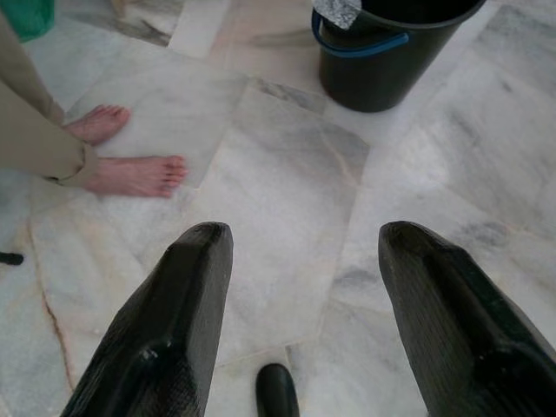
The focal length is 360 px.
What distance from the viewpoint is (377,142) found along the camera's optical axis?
0.818 metres

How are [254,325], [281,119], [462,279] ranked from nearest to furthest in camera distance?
[462,279], [254,325], [281,119]

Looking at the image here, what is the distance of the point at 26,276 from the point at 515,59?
1.244 metres

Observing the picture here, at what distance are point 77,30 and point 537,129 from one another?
117.4 centimetres

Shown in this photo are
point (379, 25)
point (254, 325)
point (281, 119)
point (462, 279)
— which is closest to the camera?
point (462, 279)

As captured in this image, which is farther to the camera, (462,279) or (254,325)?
(254,325)

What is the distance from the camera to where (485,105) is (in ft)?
2.818

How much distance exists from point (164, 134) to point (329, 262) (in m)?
0.473

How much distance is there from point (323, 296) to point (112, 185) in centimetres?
48.8

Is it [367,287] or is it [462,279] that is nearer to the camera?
[462,279]

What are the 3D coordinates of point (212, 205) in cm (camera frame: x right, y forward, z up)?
(-14.6, 75.9, 0.9)

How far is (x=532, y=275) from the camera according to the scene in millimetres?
726

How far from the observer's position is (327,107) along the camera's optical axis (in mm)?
846

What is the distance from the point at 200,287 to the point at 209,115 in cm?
81.5

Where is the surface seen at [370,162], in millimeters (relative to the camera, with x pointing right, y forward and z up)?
(204, 800, 108)

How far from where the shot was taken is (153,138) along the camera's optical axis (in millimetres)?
811

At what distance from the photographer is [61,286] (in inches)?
27.63

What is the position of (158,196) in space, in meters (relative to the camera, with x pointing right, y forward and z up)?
(-0.262, 0.759, 0.028)

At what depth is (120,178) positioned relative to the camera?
2.374 feet

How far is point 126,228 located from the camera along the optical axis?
29.15 inches

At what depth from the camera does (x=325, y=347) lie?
2.188 feet

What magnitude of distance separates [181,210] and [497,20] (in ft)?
3.131

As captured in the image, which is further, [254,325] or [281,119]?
[281,119]
